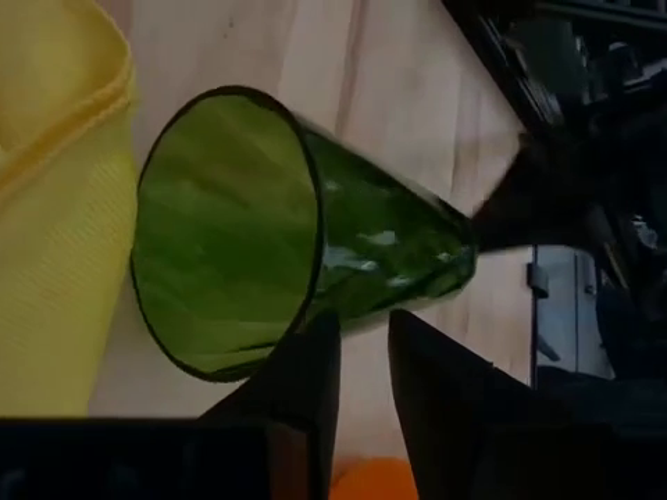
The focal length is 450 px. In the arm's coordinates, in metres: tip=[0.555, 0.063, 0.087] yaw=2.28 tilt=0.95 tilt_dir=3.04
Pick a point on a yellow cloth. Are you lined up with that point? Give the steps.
Yellow cloth: pixel (11, 172)
Going straight down, the gripper lands at: (187, 345)
Gap right in the picture ~ -0.071 m
Gap up in the picture ~ 0.035 m
Picture right, in the arm's axes = (cos(yaw), sin(yaw)) = (cos(2.28), sin(2.28)) = (-0.651, 0.759)
Picture up, in the arm's axes = (-sin(yaw), cos(yaw)) = (-0.759, -0.651)
Move = gap right * picture right + gap up * picture up = -0.071 * (-0.651, 0.759) + 0.035 * (-0.759, -0.651) = (0.020, -0.077) m
Goal = tip + move = (0.555, 0.063) + (0.020, -0.077) = (0.575, -0.014) m
Distance to move = sqrt(0.020**2 + (-0.077)**2) = 0.080 m
Lined up (within 0.02 m)? 0.080 >= 0.02, so no
